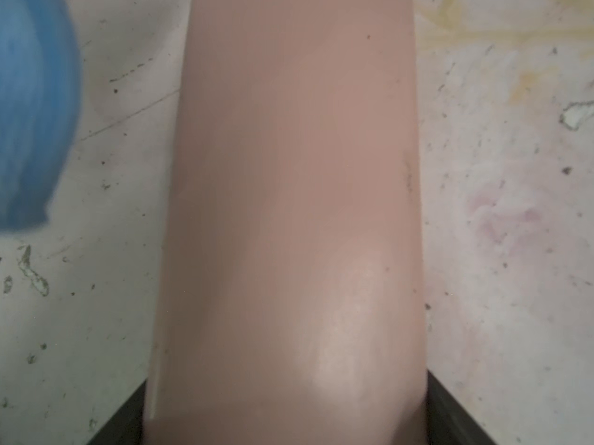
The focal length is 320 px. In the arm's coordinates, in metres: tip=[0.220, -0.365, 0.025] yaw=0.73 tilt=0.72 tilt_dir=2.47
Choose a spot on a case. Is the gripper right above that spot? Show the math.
Case: pixel (290, 178)
Spot straight below the gripper: (287, 390)
Gap right in the image: about 0.005 m
Gap up in the image: about 0.053 m
Image right, in the arm's axes = (cos(yaw), sin(yaw)) = (cos(0.73), sin(0.73)) = (0.745, 0.667)
Image up, in the arm's axes = (-sin(yaw), cos(yaw)) = (-0.667, 0.745)
Move = gap right * image right + gap up * image up = 0.005 * (0.745, 0.667) + 0.053 * (-0.667, 0.745) = (-0.032, 0.043) m
Goal = tip + move = (0.220, -0.365) + (-0.032, 0.043) = (0.188, -0.322) m
Length of the move = sqrt((-0.032)^2 + 0.043^2) = 0.054 m
Lined up (within 0.02 m)? 0.054 >= 0.02, so no
